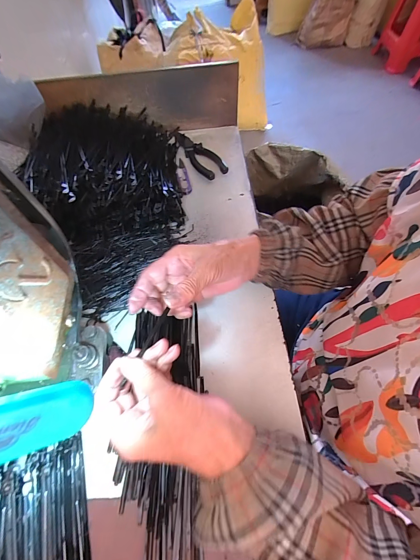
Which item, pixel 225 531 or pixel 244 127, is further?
pixel 244 127

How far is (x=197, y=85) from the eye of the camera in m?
0.522

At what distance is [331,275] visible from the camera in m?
0.328

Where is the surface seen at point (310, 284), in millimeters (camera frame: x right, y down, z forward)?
(131, 6, 351)

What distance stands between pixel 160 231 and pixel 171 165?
170mm

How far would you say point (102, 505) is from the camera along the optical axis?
10.52 inches

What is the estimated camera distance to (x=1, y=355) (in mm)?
150

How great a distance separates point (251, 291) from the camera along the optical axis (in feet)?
1.214

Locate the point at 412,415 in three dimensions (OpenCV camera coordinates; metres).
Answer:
(0.154, 0.103, 0.204)

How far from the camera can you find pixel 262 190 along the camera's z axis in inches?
36.37

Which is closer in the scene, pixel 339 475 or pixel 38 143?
pixel 339 475

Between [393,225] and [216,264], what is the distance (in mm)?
174

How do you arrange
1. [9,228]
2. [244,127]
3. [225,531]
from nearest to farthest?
[9,228] < [225,531] < [244,127]

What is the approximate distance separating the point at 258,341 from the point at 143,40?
5.157 ft

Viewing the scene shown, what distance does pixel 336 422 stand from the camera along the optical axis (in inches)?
12.65

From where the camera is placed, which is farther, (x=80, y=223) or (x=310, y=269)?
(x=80, y=223)

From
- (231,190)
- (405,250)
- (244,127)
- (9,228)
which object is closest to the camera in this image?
(9,228)

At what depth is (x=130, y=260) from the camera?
403 millimetres

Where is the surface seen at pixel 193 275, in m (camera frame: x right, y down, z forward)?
(-0.017, -0.004, 0.273)

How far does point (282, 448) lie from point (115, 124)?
58.9 centimetres

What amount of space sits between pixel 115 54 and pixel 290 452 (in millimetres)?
1574

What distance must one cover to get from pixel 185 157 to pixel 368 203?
1.159ft

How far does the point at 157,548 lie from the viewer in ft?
0.795
